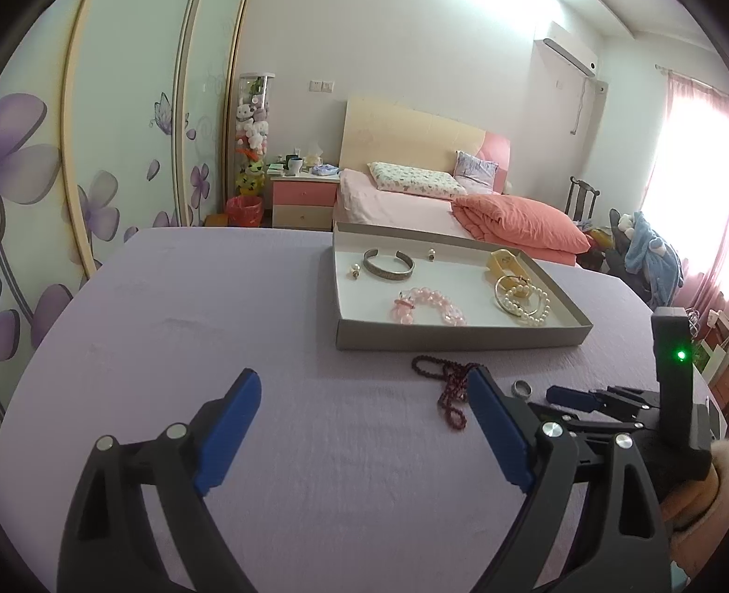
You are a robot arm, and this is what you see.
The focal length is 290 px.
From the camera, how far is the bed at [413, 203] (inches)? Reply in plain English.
That's 64 inches.
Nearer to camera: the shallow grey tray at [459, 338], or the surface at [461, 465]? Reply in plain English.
Looks like the surface at [461, 465].
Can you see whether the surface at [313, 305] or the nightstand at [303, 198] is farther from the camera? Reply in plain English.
Farther: the nightstand at [303, 198]
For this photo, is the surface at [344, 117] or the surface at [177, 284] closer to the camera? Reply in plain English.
The surface at [177, 284] is in front.
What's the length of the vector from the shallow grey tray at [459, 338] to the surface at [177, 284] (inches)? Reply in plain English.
They're about 12 inches apart.
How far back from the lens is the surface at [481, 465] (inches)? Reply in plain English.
I'd estimate 7 inches.
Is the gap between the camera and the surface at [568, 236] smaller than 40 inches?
no
